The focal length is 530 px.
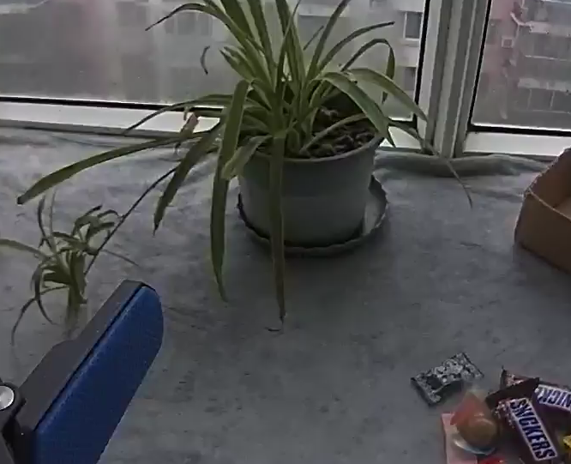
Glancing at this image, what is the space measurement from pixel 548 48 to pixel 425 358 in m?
0.396

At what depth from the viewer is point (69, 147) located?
647mm

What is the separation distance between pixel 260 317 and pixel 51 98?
0.480 m

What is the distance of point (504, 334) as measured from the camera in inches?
16.18

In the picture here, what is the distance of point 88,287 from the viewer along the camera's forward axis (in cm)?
46.7

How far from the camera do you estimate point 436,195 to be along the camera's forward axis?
559mm

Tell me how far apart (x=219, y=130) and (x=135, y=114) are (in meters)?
0.305

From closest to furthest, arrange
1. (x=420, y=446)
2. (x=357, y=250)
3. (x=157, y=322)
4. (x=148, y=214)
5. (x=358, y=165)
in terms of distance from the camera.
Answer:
(x=157, y=322) → (x=420, y=446) → (x=358, y=165) → (x=357, y=250) → (x=148, y=214)

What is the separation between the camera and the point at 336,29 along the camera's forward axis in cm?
56.8

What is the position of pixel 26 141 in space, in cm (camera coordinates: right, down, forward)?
(-36.0, -10.5, 65.6)

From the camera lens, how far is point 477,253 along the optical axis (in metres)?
0.488

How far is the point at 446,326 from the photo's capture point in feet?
1.394

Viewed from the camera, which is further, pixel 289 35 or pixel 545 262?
pixel 545 262

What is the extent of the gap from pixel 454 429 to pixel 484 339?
9.6 centimetres

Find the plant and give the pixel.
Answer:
[302,146]

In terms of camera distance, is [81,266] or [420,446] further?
[81,266]

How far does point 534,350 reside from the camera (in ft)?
1.299

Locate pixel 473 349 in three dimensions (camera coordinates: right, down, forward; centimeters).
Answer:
(14.8, 10.0, 40.5)
